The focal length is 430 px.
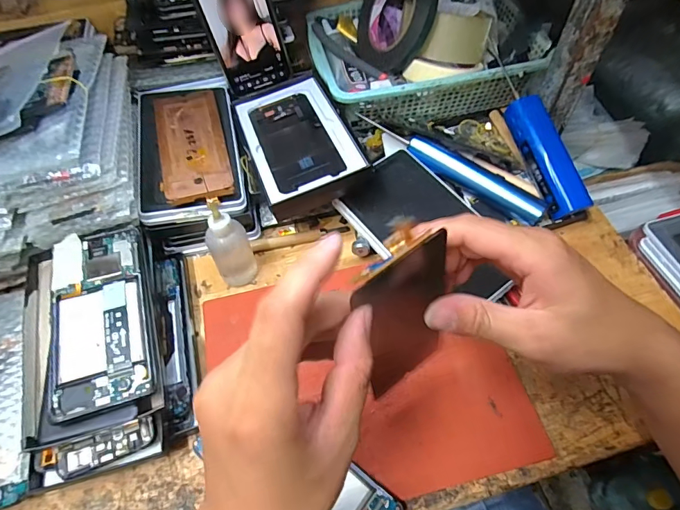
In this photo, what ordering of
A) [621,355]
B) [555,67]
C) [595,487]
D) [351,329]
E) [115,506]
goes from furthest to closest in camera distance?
[595,487] → [555,67] → [115,506] → [621,355] → [351,329]

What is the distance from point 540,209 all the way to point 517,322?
8.60 inches

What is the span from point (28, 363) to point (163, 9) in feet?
1.171

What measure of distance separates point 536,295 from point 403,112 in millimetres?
318

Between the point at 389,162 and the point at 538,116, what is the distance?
156 mm

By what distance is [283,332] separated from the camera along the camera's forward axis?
0.569 ft

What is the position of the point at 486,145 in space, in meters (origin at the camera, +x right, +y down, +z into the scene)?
(0.173, -0.128, 0.504)

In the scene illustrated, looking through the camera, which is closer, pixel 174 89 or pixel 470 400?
pixel 470 400

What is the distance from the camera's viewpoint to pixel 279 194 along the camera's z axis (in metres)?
0.386

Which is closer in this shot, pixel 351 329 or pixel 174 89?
pixel 351 329

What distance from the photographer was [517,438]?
33.2 cm

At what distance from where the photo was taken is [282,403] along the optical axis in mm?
171

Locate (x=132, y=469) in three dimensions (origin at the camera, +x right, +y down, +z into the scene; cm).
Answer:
(-16.4, 16.9, 33.6)

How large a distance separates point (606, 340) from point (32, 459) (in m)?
0.395

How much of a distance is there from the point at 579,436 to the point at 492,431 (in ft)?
0.219

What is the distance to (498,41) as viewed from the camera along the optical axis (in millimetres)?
549

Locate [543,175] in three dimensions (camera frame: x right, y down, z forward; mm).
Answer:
(204, -79, 429)

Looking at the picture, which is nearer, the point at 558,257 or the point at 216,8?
the point at 558,257

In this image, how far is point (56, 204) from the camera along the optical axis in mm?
361

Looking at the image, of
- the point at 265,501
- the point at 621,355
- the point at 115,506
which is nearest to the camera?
the point at 265,501

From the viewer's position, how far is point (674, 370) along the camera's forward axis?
23.4 centimetres

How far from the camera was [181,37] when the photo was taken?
0.459 m

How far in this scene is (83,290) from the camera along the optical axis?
0.350 m
